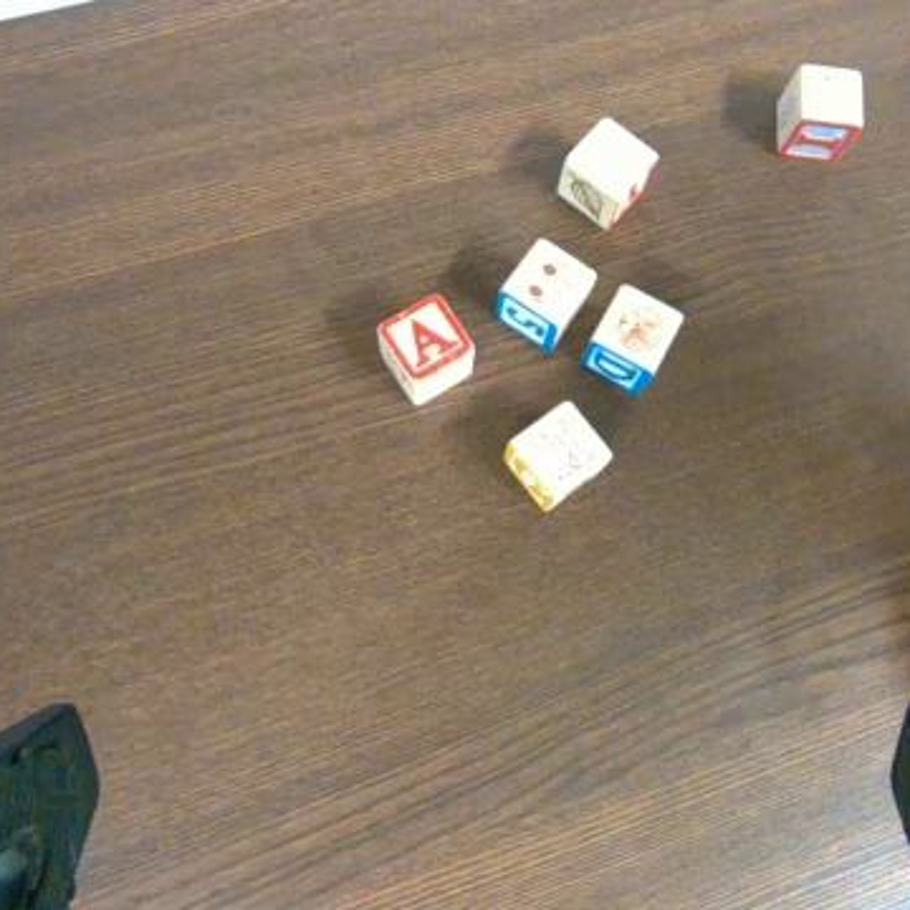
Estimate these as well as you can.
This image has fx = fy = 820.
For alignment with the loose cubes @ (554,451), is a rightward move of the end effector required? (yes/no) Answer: Yes.
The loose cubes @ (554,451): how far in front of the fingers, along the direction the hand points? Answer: Around 0.228 meters to go.
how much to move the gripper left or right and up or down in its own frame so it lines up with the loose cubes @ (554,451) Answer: Move 0.022 meters to the right and 0.072 meters down.
